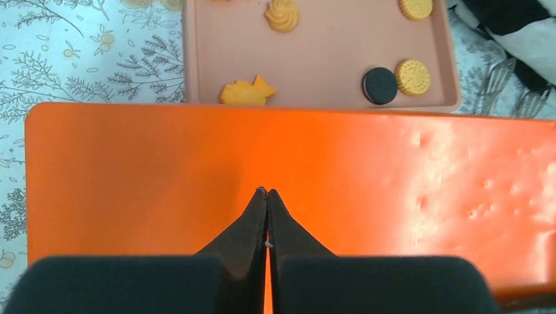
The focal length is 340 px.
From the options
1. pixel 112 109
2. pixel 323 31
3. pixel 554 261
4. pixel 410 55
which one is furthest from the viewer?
pixel 410 55

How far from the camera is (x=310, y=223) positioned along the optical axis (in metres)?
0.185

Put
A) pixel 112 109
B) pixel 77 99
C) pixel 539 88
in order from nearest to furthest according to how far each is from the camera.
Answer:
1. pixel 112 109
2. pixel 77 99
3. pixel 539 88

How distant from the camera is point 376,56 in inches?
16.98

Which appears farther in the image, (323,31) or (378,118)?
(323,31)

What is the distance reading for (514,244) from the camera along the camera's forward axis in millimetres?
191

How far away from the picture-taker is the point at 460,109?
0.482 meters

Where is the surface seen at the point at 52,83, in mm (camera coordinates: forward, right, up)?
(342, -235, 77)

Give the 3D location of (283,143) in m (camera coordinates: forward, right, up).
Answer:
(0.183, 0.003, 0.007)

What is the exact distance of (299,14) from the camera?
1.313 ft

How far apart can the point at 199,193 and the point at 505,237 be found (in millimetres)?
173

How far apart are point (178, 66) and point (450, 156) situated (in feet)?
0.995

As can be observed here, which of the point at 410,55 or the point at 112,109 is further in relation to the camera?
the point at 410,55

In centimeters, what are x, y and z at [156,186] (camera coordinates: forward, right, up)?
(17.5, -6.3, -1.5)

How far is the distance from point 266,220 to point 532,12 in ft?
1.481

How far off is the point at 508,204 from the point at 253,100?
251mm

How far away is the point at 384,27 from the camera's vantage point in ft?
1.441

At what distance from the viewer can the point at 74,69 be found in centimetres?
34.9

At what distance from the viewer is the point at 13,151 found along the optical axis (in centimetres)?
32.7

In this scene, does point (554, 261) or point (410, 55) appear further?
point (410, 55)

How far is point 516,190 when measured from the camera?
0.613 ft

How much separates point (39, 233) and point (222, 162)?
0.340ft

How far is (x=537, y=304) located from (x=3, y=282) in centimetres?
42.6
